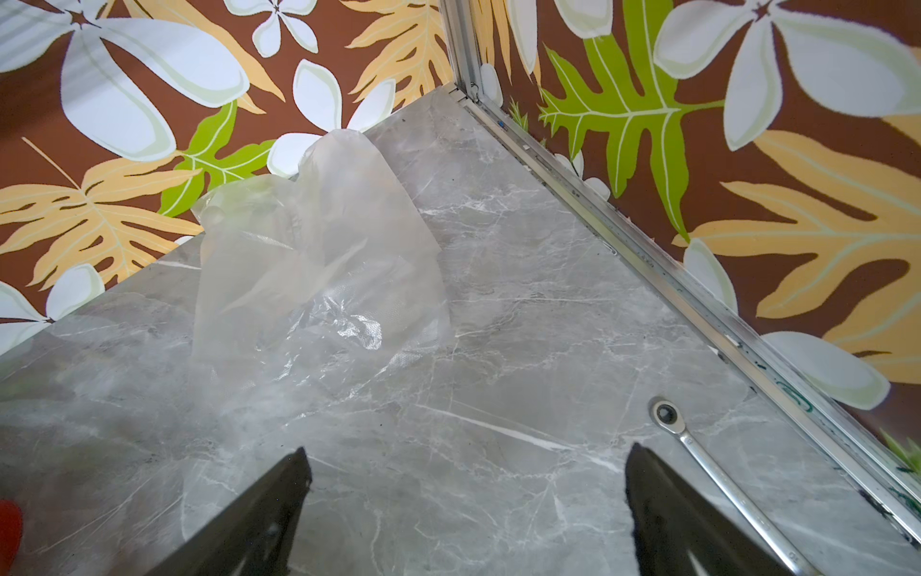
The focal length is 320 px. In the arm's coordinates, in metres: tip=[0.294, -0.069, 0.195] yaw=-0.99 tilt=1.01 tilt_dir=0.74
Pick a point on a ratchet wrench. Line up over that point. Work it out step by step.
Ratchet wrench: at (698, 449)
Going straight down, the gripper lands at: (516, 484)
Error right in the image ≈ 0.133 m
Error up in the image ≈ 0.022 m
Image right, in the arm's axes = (cos(yaw), sin(yaw)) = (cos(-0.99), sin(-0.99)) = (0.549, -0.836)
Image up, in the arm's axes = (-sin(yaw), cos(yaw)) = (0.836, 0.549)
Move = error right × image right + error up × image up = 0.133 × (0.549, -0.836) + 0.022 × (0.836, 0.549) = (0.091, -0.099) m
New position = tip + move = (0.294, -0.069) + (0.091, -0.099) = (0.385, -0.168) m
Distance to move = √(0.091² + (-0.099)²) = 0.134 m
Lined up already (within 0.02 m)? 0.134 ≥ 0.02, so no
